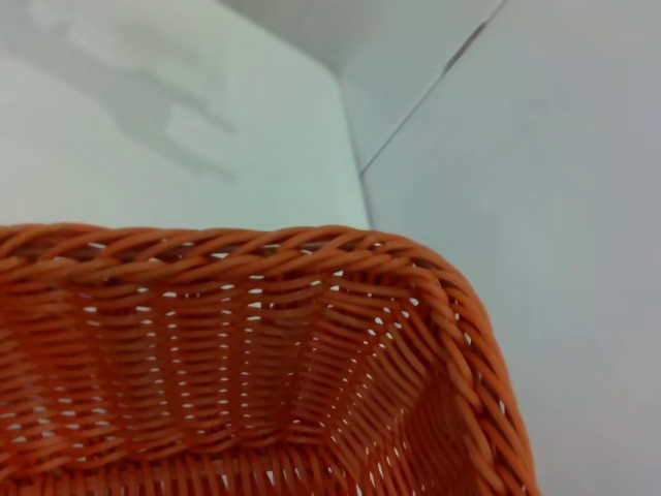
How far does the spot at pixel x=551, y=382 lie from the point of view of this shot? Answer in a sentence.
The spot at pixel x=551, y=382 appears at a camera distance of 31.6 centimeters.

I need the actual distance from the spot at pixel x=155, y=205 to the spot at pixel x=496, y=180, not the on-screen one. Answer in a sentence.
The straight-line distance between the spot at pixel x=155, y=205 and the spot at pixel x=496, y=180 is 21.7 centimeters.

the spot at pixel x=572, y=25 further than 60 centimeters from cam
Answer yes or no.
No

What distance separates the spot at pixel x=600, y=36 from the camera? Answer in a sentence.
Measured from the camera, the spot at pixel x=600, y=36 is 37.1 centimeters away.

